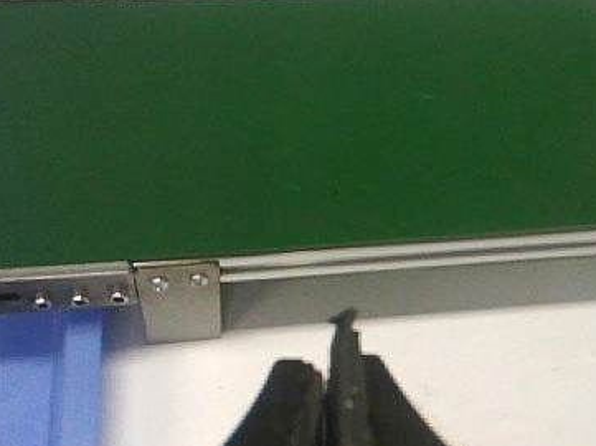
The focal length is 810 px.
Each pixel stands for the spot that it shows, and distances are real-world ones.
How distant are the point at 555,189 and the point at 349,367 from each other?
264mm

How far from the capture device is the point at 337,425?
0.097 m

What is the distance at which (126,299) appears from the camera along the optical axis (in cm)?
32.3

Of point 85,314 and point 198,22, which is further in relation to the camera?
point 198,22

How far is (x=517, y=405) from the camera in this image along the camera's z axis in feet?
1.175

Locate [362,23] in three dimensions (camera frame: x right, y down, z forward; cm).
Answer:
(3.2, -9.8, 39.8)

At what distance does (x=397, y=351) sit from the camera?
0.371 meters

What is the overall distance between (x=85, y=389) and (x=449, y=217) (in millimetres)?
165

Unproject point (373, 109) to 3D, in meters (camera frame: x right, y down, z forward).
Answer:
(0.035, -0.052, 0.368)

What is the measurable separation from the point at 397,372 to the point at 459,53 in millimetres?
156

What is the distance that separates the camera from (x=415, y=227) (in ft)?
1.095

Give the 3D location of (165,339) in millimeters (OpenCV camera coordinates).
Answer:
(-59, 52, 366)

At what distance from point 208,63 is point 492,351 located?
0.615ft

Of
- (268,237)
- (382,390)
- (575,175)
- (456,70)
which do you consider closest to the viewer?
(382,390)

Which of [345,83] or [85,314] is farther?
[345,83]

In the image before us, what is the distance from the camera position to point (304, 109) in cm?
36.6

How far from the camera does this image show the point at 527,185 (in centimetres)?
34.9

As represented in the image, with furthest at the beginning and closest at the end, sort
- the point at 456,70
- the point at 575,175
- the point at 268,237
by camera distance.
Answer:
the point at 456,70 → the point at 575,175 → the point at 268,237

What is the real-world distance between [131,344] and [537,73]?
22.9 centimetres

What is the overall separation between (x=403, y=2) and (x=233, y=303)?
173mm

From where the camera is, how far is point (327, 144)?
355 millimetres

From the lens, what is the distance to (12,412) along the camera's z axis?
346 millimetres

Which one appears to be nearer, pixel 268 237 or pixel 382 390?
pixel 382 390
